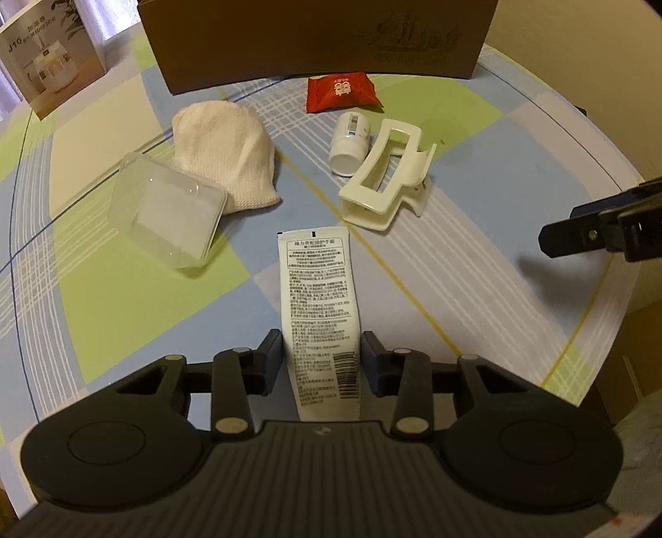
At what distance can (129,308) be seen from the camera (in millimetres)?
179

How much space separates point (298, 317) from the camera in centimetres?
16.0

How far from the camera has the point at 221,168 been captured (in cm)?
18.8

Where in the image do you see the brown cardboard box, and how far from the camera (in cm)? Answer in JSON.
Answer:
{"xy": [318, 37], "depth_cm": 23.2}

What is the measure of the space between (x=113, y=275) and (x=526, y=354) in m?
0.29

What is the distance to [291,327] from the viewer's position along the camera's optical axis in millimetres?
158

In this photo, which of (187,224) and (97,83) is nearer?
(187,224)

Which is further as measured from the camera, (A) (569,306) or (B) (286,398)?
(A) (569,306)

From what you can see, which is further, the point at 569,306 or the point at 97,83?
the point at 97,83

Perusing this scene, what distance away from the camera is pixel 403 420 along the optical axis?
6.3 cm

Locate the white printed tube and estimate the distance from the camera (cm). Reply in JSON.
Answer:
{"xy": [318, 323], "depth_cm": 15.8}

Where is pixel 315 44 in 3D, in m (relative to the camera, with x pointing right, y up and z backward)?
(-0.007, 0.208, -0.240)

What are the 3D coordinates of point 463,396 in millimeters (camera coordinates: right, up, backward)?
(41, -39, -77)

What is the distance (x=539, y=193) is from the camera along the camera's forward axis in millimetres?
212

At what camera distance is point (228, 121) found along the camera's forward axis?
0.18 meters

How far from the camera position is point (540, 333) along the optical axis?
165 millimetres

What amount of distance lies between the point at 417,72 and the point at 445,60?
0.04m

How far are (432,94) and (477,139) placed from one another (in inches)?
2.80
